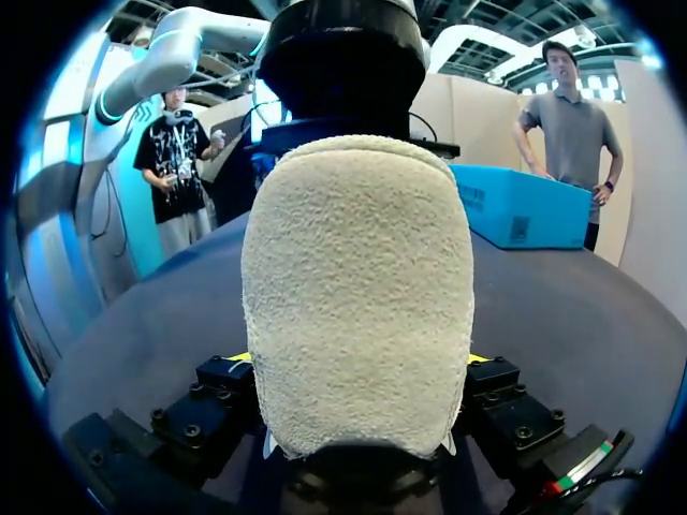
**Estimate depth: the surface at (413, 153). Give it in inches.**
~2.3 inches

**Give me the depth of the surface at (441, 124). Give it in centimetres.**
~163.5 centimetres

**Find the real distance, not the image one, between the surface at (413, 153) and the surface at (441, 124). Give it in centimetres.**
~210.7 centimetres

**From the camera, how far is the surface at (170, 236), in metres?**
~0.936 metres

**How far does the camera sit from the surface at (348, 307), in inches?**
~2.1 inches

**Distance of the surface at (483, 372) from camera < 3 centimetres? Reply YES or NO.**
NO

